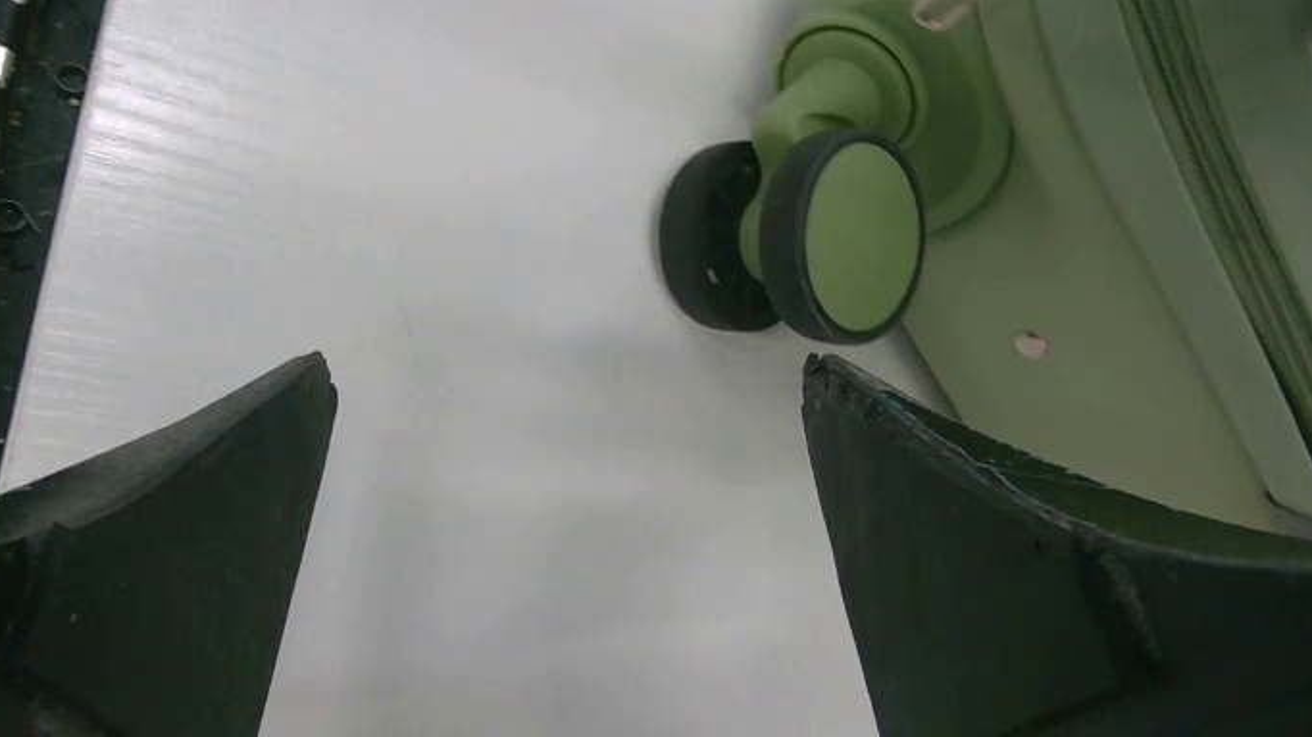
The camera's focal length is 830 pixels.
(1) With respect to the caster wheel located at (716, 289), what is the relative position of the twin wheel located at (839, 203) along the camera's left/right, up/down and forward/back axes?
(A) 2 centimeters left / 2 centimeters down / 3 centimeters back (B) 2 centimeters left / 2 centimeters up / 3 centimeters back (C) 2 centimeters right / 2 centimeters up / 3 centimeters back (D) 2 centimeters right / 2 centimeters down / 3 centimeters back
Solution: C
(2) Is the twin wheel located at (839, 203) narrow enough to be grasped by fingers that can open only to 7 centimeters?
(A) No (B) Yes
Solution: B
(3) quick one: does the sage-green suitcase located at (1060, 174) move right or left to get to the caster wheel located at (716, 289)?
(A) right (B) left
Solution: B
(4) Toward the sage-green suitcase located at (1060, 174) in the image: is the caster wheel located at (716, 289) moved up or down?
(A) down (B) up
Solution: B
